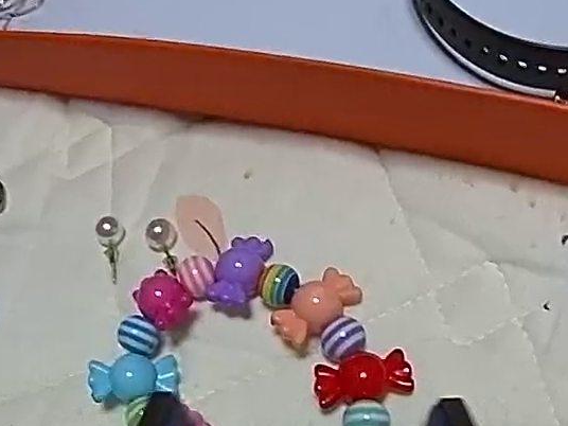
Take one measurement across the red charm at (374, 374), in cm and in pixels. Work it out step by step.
Physical size ≈ 2.1 cm
Edges: (314, 385), (410, 368)
Apparent size = sqrt((410 - 314)^2 + (385 - 368)^2) = 97 px
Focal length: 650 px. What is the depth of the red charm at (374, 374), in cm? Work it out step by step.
Distance from the camera = focal length * physical size / apparent size = 650 * 2.1 / 97 = 14.1 cm
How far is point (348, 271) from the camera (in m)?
0.154
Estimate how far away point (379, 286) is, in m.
0.151
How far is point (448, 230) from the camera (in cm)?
15.5
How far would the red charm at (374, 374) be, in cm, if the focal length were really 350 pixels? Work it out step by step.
Distance from the camera = focal length * physical size / apparent size = 350 * 2.1 / 97 = 7.6 cm
